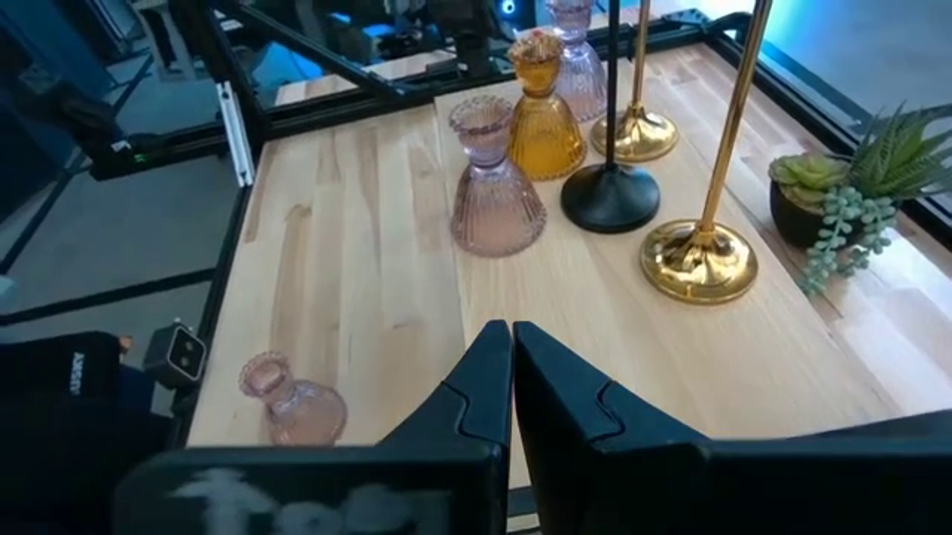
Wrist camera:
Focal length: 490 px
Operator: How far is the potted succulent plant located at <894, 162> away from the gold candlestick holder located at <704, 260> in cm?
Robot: ~25.4 cm
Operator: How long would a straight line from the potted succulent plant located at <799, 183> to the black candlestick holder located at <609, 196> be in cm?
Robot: About 23.7 cm.
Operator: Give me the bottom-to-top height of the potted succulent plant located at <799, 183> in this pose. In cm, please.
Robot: Its top is 7.9 cm up.
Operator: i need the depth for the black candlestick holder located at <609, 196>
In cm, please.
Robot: About 32.7 cm.
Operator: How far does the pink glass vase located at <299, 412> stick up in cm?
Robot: It stands 9.0 cm high.
